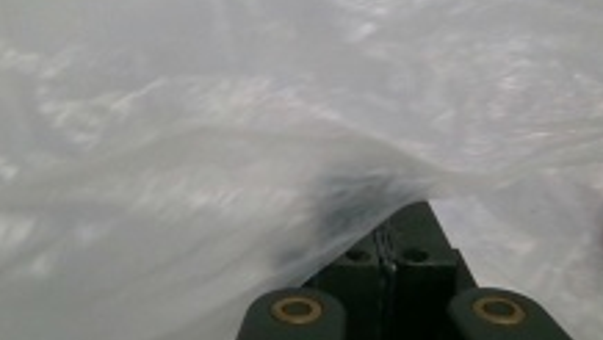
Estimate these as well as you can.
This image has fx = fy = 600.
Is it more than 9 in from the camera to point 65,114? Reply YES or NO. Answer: NO
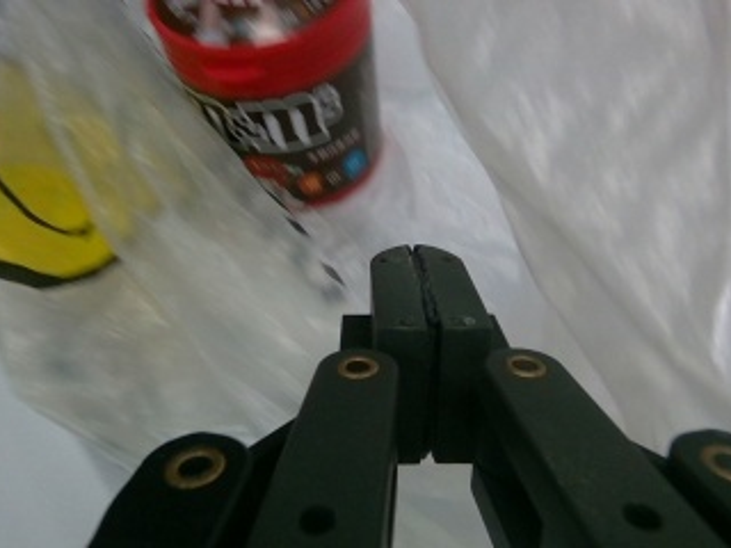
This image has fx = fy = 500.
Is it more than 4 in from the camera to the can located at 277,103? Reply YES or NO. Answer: YES
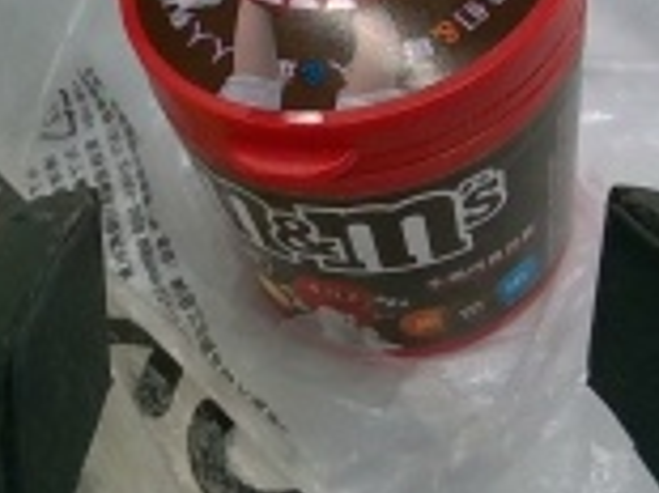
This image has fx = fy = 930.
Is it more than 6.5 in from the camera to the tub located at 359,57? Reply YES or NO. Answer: NO
